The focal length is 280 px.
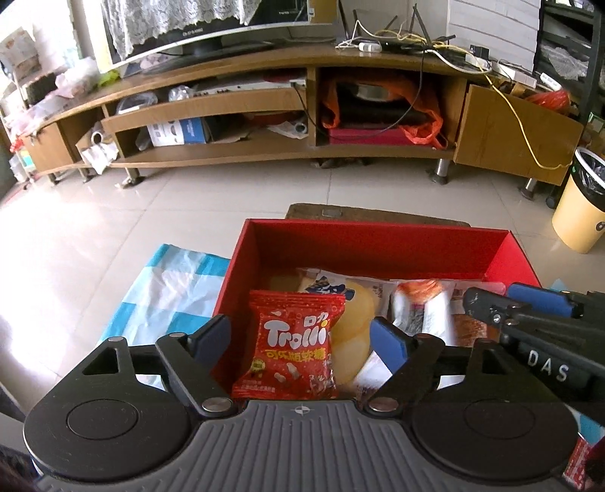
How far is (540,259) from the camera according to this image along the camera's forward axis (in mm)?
608

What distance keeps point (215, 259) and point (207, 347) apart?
0.237 meters

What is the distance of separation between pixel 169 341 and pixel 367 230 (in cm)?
21.1

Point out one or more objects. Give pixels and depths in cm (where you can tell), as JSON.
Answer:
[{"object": "pale yellow pastry packet", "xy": [356, 329], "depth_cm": 23.2}, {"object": "red Trolli gummy packet", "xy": [295, 340], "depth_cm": 21.0}, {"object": "open red box", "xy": [378, 227], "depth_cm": 26.0}, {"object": "yellow bin", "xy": [582, 204]}, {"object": "long wooden TV stand", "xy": [265, 151], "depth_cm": 77.3}]

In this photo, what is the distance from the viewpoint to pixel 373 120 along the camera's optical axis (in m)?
0.707

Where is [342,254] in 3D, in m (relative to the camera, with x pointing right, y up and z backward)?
(0.040, 0.001, -0.282)

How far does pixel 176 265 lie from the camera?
0.323m

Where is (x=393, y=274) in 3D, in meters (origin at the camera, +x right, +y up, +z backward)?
(0.098, -0.020, -0.291)

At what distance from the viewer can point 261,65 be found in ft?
1.912

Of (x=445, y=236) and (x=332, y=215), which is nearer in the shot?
(x=445, y=236)

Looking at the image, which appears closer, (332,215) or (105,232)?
(332,215)

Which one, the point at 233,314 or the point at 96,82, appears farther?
the point at 96,82

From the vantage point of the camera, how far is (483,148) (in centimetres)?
62.6

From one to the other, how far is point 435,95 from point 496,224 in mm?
442

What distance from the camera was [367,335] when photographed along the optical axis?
22.7cm

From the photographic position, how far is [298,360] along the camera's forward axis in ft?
0.646

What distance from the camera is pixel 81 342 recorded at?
53.8cm

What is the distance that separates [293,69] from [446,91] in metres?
0.459
